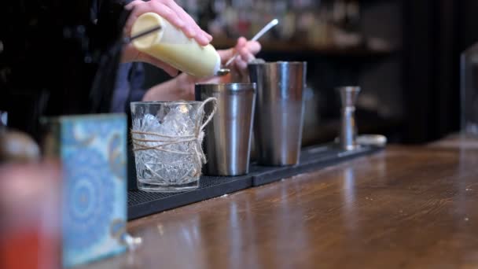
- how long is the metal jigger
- That's around 0.4 ft.
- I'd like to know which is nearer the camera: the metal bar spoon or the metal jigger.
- The metal bar spoon, by the look of it.
